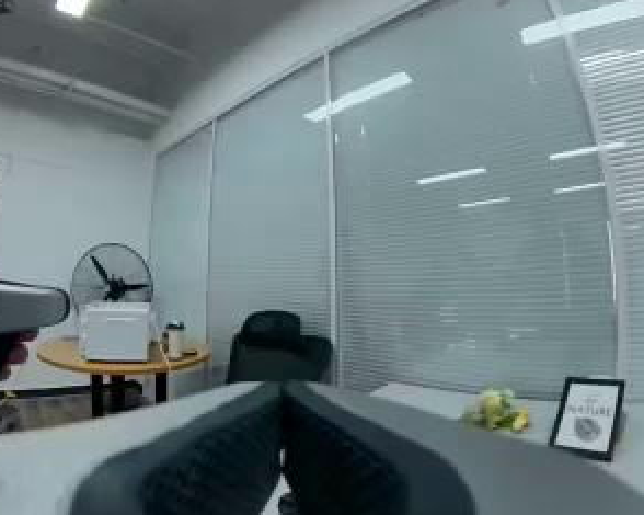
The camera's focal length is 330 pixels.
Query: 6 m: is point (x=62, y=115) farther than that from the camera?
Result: No.
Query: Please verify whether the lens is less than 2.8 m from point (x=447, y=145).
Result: Yes.
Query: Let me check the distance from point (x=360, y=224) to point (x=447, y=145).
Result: 0.52 m.
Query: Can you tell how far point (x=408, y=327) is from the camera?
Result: 1.34 m.
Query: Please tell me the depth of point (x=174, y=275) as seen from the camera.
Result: 2.67 m.
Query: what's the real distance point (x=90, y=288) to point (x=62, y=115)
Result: 1.77 m.
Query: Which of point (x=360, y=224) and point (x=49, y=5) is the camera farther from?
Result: Point (x=49, y=5).
